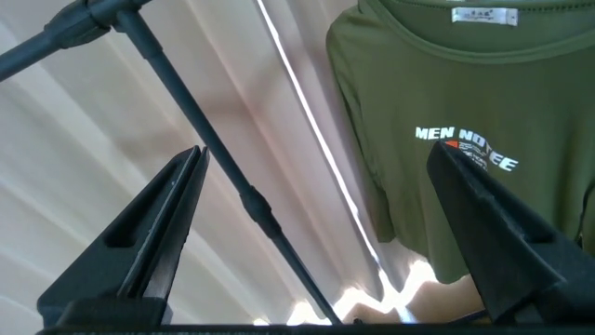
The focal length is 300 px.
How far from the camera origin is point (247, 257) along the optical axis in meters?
0.877

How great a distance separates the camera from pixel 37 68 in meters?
0.498

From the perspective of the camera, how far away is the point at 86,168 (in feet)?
2.066

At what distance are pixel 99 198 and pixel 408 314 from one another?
98.7 cm

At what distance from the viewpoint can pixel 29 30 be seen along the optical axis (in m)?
0.457

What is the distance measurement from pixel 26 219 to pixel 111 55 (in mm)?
468

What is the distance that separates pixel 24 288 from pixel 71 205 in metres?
0.362

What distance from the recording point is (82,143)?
1.952 feet

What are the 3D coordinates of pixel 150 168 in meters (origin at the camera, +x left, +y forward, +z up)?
(0.308, 0.649, -0.001)

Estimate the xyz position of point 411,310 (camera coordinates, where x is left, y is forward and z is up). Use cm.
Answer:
(-39.8, 100.9, -47.9)

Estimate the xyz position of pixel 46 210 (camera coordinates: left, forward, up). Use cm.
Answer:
(55.9, 67.7, -9.6)

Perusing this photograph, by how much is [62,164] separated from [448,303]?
113.6 centimetres

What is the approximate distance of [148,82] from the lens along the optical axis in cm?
53.3

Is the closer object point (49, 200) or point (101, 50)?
point (101, 50)

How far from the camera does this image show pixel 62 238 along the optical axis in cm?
73.3

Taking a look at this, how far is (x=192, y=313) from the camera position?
1026 millimetres

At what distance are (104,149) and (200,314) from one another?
2.276ft

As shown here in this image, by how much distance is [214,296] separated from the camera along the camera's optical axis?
982mm

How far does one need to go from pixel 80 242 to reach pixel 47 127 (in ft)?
1.077
